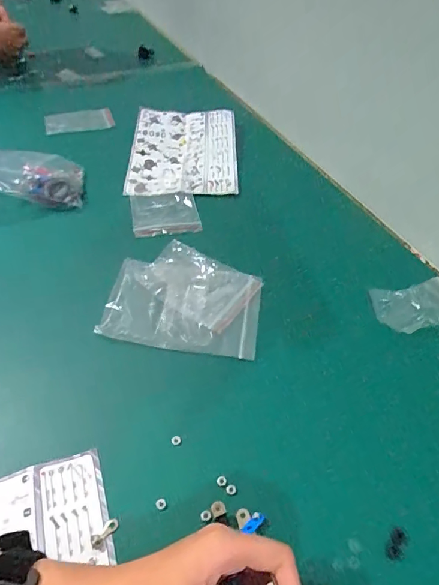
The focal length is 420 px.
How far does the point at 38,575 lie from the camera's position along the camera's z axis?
0.237 m

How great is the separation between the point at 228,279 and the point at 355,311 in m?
0.149

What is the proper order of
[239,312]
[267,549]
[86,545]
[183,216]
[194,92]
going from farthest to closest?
1. [194,92]
2. [183,216]
3. [239,312]
4. [86,545]
5. [267,549]

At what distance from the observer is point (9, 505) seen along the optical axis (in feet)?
1.053

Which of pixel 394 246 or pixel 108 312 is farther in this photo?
pixel 394 246

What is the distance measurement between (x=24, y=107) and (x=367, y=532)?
2.849 feet

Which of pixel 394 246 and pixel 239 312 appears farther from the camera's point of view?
pixel 394 246

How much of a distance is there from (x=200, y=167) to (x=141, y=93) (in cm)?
51.0

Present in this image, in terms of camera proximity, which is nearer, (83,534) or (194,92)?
(83,534)

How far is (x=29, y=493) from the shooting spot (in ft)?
1.068

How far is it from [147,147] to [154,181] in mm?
92

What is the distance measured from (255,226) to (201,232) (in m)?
0.071

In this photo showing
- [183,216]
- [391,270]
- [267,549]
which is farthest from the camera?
[183,216]

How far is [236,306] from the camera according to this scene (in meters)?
0.453

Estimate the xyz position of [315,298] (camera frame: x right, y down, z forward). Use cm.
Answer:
(11.9, 0.7, 51.9)

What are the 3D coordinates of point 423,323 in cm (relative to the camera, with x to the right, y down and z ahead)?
(21.5, 3.3, 44.1)

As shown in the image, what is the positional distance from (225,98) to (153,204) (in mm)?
736

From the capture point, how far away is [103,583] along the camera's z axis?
23.8 centimetres

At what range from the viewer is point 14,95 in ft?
2.615

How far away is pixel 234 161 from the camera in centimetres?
66.3

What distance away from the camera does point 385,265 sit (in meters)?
0.513

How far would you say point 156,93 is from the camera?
1.065m

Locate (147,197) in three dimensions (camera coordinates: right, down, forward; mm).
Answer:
(-104, -138, 605)
